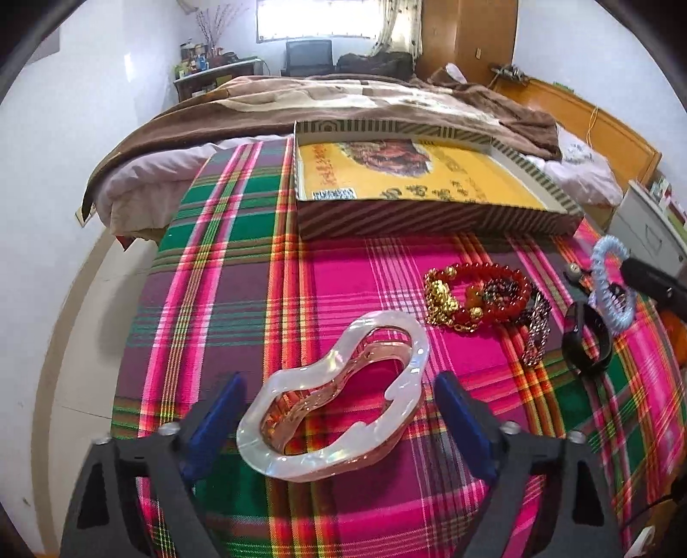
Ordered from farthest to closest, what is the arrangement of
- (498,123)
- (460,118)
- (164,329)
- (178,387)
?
(498,123)
(460,118)
(164,329)
(178,387)

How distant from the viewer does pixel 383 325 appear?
0.374ft

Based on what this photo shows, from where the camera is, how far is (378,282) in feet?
0.556

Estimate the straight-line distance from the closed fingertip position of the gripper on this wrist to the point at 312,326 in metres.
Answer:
0.032

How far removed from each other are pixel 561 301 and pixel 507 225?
0.086 m

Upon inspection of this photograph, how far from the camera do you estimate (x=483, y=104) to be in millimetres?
1041

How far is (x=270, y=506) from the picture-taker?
89 millimetres

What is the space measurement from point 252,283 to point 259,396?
0.097 meters

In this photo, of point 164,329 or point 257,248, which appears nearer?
point 164,329

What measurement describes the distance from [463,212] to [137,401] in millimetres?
262

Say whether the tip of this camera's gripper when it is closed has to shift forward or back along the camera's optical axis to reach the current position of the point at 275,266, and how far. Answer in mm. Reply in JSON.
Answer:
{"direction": "forward", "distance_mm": 46}

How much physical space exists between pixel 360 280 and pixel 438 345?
65 millimetres

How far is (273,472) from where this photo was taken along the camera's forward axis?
0.073m

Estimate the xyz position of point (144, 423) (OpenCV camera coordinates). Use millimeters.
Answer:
(-109, 68, 105)

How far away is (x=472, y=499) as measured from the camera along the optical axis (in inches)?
3.48

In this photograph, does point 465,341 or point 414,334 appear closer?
point 414,334

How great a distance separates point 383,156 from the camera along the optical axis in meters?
0.290

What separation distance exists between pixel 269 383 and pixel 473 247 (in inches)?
7.37

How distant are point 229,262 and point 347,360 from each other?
122 millimetres

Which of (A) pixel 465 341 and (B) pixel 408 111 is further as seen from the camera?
(B) pixel 408 111

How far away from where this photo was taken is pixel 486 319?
14.5cm

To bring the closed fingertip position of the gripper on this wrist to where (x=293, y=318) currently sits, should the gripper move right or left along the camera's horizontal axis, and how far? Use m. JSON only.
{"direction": "left", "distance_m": 0.028}

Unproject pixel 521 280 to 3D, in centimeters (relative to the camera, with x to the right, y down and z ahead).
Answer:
(13.3, -1.5, 16.1)

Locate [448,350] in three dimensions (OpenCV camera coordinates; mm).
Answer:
(62, 28, 141)

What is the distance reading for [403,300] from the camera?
0.162 meters

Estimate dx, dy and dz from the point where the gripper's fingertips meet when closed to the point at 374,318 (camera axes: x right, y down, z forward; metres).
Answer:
(0.015, -0.027, -0.016)

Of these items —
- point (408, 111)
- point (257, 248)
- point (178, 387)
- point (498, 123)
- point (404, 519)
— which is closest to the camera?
point (404, 519)
